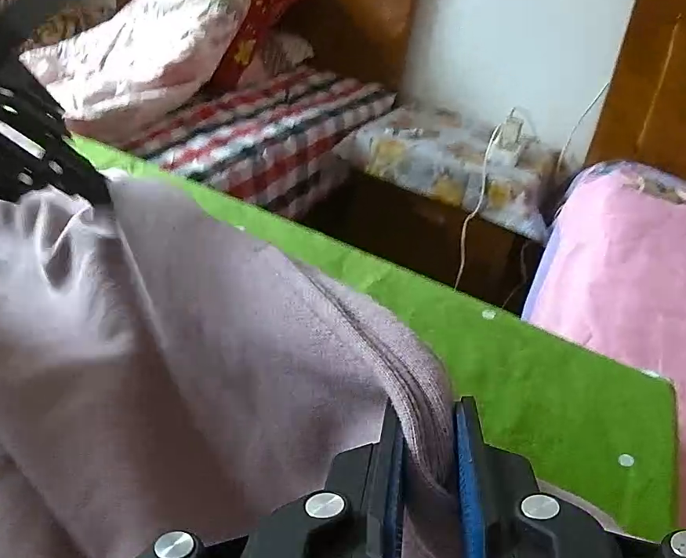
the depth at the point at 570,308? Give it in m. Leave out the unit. 0.565
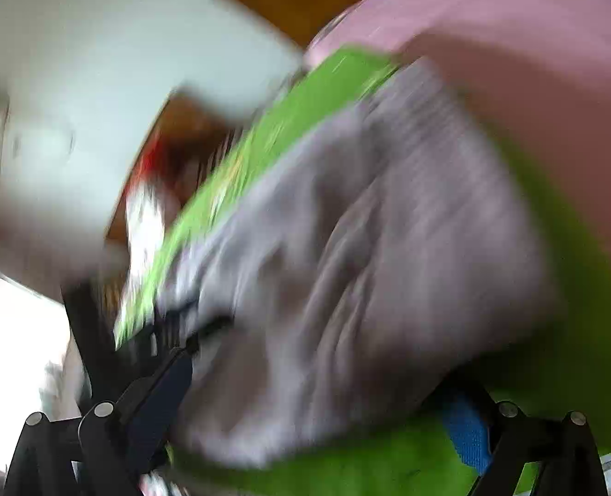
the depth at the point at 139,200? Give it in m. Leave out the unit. 1.392
